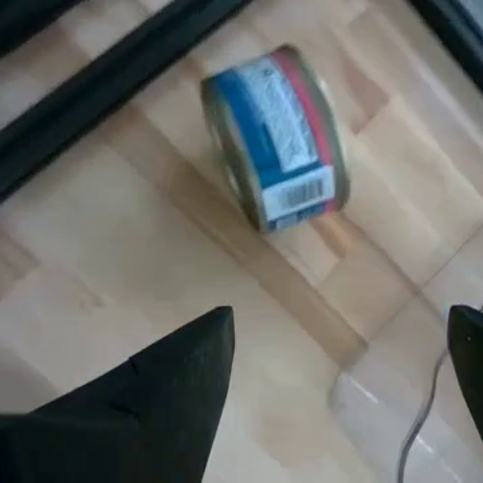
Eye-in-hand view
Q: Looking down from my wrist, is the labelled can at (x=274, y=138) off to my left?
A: Yes
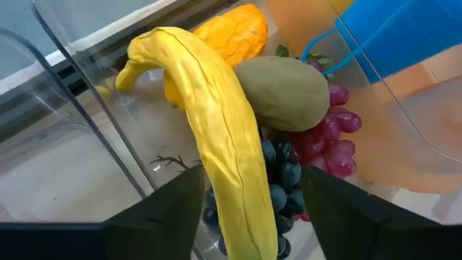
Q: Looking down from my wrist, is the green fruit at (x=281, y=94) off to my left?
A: No
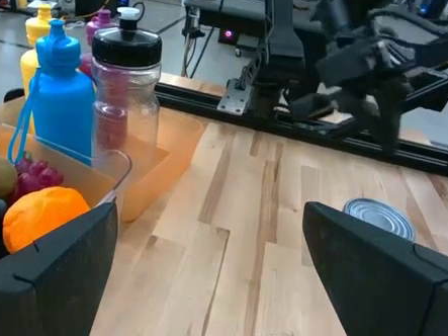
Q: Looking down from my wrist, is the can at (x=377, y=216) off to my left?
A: No
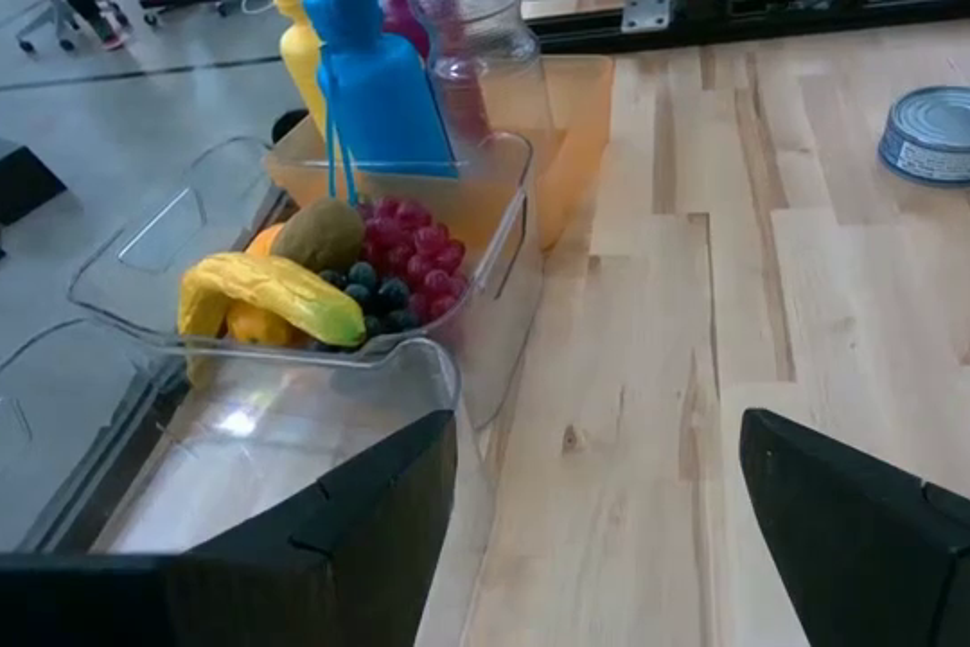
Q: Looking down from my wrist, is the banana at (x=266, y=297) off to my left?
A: Yes
